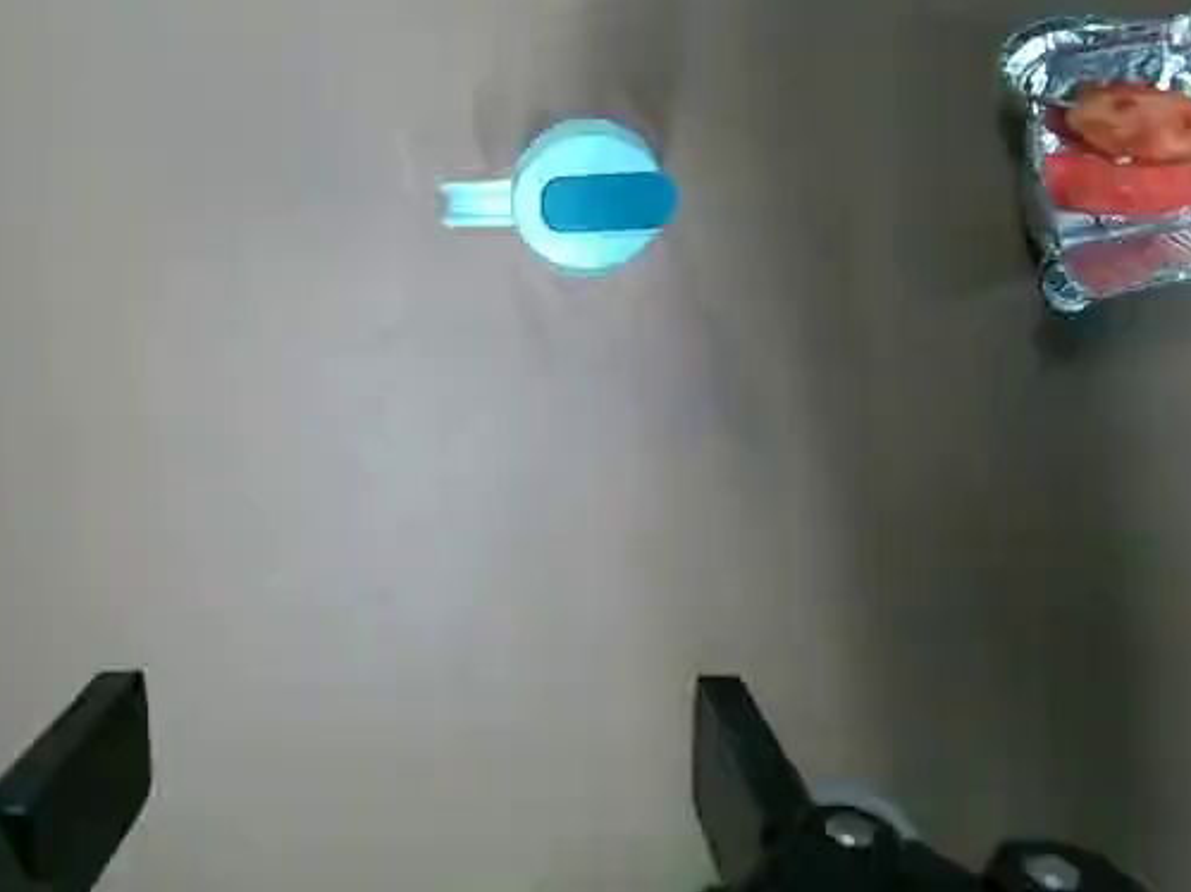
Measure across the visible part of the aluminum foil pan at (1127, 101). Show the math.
Physical size ≈ 15.2 cm
Edge pixels: (1116, 19), (1149, 286)
Apparent size = sqrt((1149 - 1116)^2 + (286 - 19)^2) = 269 px
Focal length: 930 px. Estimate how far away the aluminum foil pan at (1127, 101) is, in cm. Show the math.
Depth = focal length * physical size / apparent size = 930 * 15.2 / 269 = 52.6 cm
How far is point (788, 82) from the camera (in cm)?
52.9
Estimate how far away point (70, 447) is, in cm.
62.4
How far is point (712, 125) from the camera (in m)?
0.539
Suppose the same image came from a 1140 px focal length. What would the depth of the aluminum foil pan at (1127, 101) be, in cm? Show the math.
Depth = focal length * physical size / apparent size = 1140 * 15.2 / 269 = 64.4 cm
